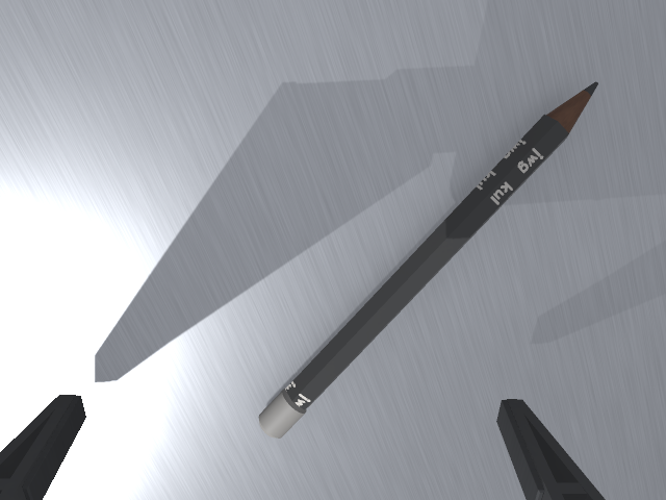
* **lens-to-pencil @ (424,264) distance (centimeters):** 10.9
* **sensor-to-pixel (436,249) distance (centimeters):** 10.8
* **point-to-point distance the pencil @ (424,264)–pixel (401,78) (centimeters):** 3.7
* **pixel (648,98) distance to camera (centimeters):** 11.1
